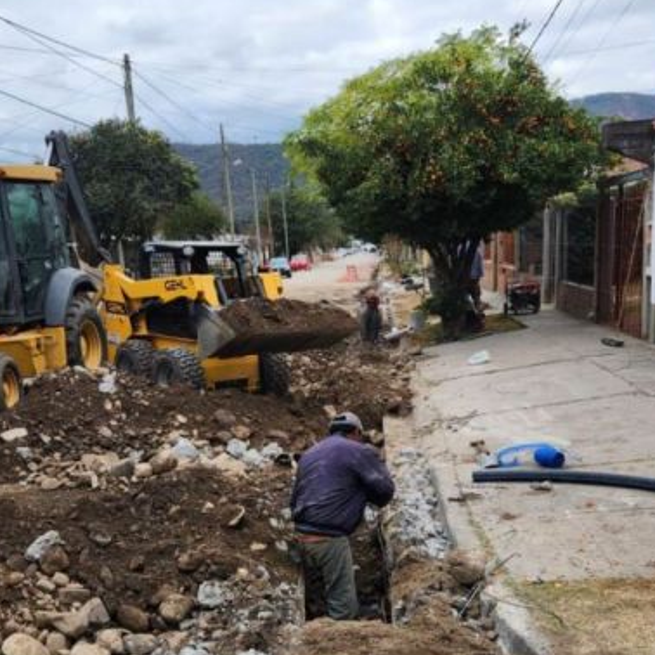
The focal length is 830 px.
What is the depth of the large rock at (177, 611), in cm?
505.5
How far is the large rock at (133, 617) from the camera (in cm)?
493.0
